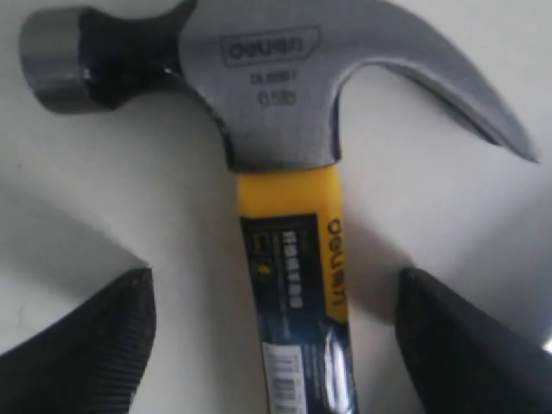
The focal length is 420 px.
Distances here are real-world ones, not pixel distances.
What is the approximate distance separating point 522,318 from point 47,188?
0.139m

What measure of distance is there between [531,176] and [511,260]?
0.080 feet

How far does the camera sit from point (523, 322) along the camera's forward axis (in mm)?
127

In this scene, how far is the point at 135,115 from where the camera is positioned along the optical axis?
110 mm

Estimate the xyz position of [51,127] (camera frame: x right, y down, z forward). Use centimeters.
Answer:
(-5.8, -1.6, 11.0)

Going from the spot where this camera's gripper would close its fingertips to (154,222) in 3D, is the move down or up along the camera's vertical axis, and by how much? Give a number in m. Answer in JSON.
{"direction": "up", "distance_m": 0.022}

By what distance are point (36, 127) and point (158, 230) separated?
0.133ft

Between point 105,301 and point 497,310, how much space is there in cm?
10.8

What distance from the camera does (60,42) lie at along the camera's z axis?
0.083m

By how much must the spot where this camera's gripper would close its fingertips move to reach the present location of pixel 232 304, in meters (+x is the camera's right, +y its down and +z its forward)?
(-0.014, 0.002, 0.004)

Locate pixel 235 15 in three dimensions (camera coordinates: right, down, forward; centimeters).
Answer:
(-0.8, -3.3, 8.1)

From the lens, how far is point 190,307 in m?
0.124

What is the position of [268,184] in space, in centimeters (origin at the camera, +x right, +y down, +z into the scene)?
(-0.1, -0.1, 9.1)

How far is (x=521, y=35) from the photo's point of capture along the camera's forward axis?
0.107 meters

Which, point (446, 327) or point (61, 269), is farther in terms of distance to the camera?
point (61, 269)

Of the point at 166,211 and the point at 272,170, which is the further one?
the point at 166,211

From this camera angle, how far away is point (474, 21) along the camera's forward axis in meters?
0.106

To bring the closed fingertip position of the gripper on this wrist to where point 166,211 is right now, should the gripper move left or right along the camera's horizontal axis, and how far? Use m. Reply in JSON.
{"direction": "left", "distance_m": 0.031}

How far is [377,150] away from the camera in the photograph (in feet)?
0.372

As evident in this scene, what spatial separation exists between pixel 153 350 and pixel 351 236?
6.8 centimetres

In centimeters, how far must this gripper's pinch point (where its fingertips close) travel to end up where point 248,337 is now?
1.7

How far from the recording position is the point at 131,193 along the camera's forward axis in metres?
0.115

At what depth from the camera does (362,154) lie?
114mm

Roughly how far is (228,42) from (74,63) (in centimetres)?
3.0

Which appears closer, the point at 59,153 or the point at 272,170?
the point at 272,170
